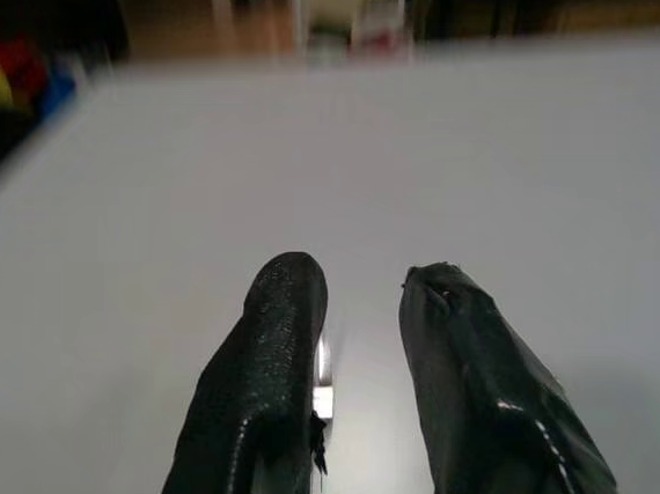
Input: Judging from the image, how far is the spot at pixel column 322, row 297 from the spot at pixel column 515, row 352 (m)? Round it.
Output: Around 0.04 m, point to point.
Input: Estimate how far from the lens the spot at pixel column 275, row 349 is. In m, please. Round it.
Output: 0.07 m or so.
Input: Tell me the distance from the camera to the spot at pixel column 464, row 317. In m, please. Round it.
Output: Around 0.07 m.
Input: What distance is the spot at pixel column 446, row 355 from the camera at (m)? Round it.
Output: Approximately 0.07 m.
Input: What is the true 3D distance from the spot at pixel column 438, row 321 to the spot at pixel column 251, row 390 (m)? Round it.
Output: ~0.03 m
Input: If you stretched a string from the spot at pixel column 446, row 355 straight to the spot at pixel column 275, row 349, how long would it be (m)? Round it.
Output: Straight line: 0.03 m.
